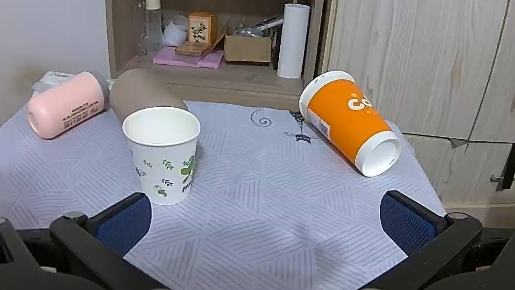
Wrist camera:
<question>What's the range from the camera to the pink bottle? Answer in metres. Leave out the unit.</question>
<answer>0.426</answer>
<question>What's the range from the camera to the paper cup located at (166, 163)? Answer in metres. Leave out the unit.</question>
<answer>0.311</answer>
<question>What's the real length of the paper cup located at (166, 163), longest dimension? Answer in metres. Leave out the unit.</question>
<answer>0.097</answer>
